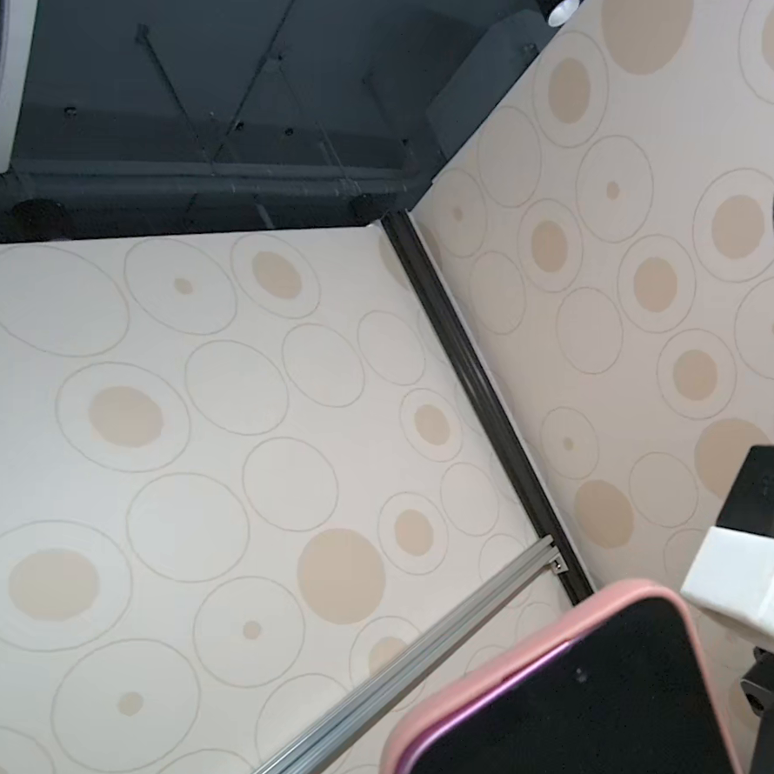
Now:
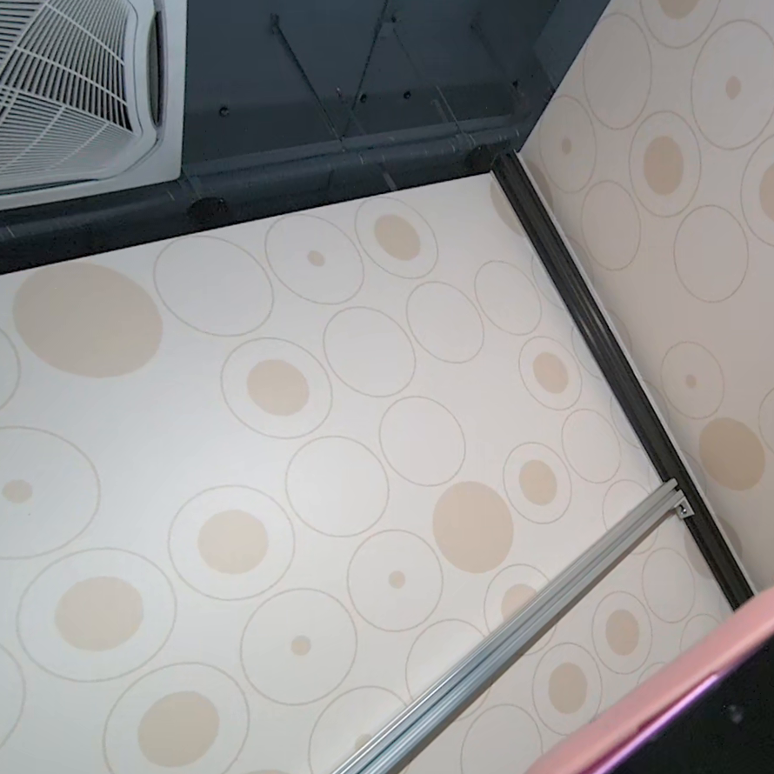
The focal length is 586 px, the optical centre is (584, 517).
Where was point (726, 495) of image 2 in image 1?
[598, 552]
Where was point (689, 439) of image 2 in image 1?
[565, 498]
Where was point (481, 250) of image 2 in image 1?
[366, 298]
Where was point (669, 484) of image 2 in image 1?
[545, 540]
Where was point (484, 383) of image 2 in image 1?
[362, 429]
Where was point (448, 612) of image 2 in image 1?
[308, 666]
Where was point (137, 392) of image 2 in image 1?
out of view
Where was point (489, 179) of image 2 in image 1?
[378, 233]
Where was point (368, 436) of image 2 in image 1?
[229, 475]
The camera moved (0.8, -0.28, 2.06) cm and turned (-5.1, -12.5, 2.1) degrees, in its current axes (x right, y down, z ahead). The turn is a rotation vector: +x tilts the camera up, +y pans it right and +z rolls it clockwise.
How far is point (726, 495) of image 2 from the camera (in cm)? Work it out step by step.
In image 1: (598, 552)
Lens distortion: small
Corrected for the turn = (598, 552) rotated by (5.1, 12.5, -2.1) degrees = (729, 497)
Shift in x = 729 - 726 = 3 px, too small to triangulate
Depth ~ 86.6 cm
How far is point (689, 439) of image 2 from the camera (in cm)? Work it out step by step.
In image 1: (565, 498)
Lens distortion: small
Corrected for the turn = (565, 498) rotated by (5.1, 12.5, -2.1) degrees = (693, 443)
Shift in x = 693 - 689 = 4 px, too small to triangulate
Depth ~ 86.8 cm
